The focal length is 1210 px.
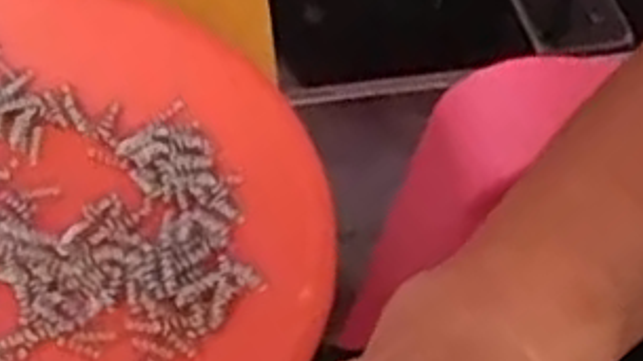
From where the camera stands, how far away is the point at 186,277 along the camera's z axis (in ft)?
1.22

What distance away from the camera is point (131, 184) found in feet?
1.28

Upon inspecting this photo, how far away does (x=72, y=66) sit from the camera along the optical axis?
16.01 inches

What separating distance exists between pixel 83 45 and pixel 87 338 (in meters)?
0.10

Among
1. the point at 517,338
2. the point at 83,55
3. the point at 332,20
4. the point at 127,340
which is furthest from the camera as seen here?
the point at 332,20

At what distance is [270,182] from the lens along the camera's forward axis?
14.71 inches

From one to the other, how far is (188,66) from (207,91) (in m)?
0.01

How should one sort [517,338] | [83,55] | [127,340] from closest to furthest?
[517,338] < [127,340] < [83,55]

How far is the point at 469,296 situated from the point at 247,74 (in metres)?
0.13

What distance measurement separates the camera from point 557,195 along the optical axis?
0.33 m

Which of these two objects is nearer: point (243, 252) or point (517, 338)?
point (517, 338)

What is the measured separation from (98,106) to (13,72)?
3.1 centimetres

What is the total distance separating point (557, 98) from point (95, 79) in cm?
15.9

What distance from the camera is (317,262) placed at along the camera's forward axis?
1.168 feet

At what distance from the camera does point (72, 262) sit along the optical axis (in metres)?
0.37

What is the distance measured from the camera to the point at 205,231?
381mm

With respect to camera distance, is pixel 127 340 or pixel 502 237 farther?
pixel 127 340

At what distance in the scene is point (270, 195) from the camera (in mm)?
373

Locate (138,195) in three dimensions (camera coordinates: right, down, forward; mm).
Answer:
(-59, 5, 389)

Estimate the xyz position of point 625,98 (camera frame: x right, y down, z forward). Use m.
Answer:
(0.085, -0.023, 0.358)

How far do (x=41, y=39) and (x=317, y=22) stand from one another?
9.66 inches

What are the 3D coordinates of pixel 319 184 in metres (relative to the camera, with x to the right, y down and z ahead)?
(-0.001, 0.001, 0.366)
